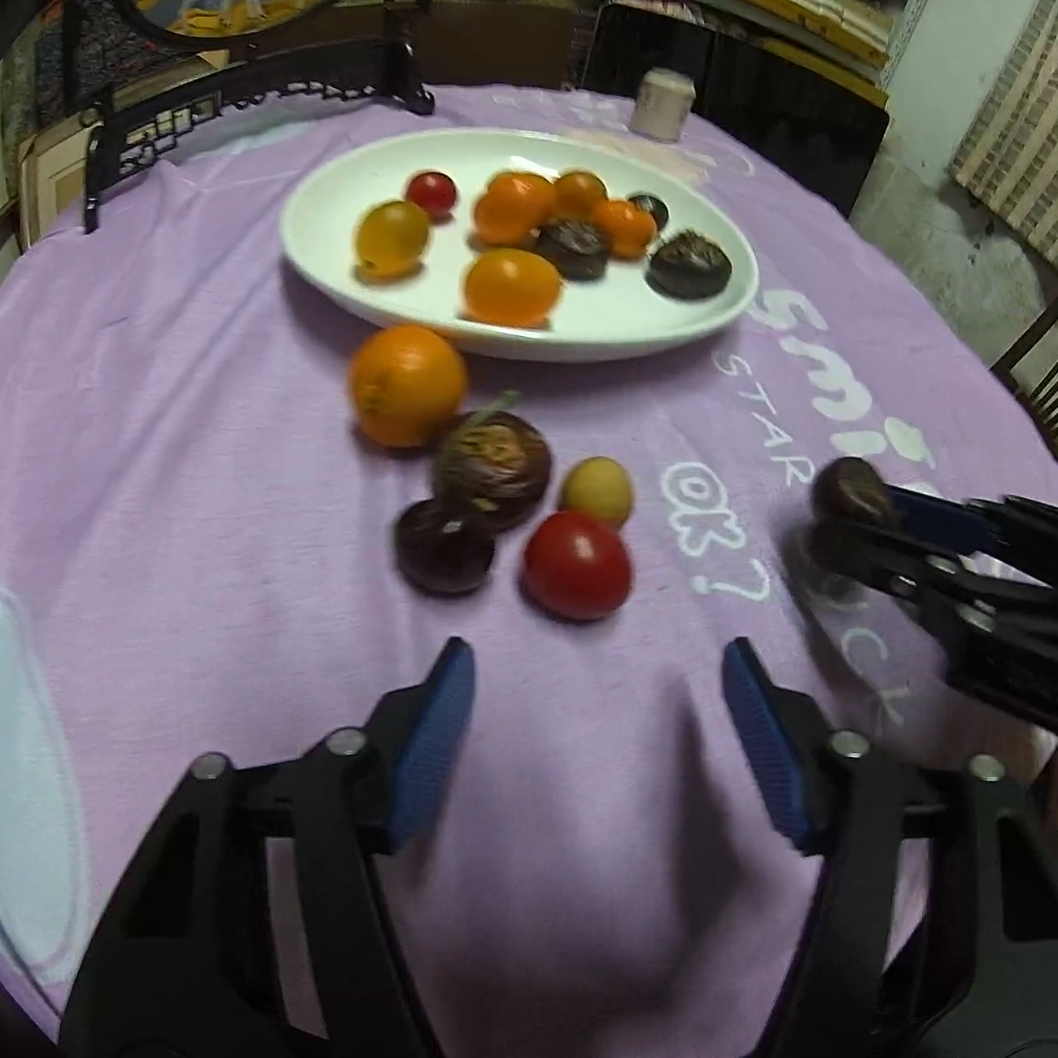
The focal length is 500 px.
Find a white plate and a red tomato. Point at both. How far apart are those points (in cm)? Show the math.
White plate: pixel (612, 317), depth: about 22.3 cm
Red tomato: pixel (576, 560), depth: about 13.6 cm
Gap in the image plane: about 10.6 cm
Depth gap = 22.3 - 13.6 = 8.7 cm
Distance = sqrt(gap in the image plane^2 + depth gap^2) = sqrt(10.6^2 + 8.7^2) = 13.7 cm
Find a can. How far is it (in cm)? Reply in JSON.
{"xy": [666, 97], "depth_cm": 41.8}
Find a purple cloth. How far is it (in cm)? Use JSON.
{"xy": [169, 560], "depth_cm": 11.6}
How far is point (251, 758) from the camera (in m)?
0.099
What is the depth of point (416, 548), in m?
0.128
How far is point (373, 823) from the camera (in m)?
0.060
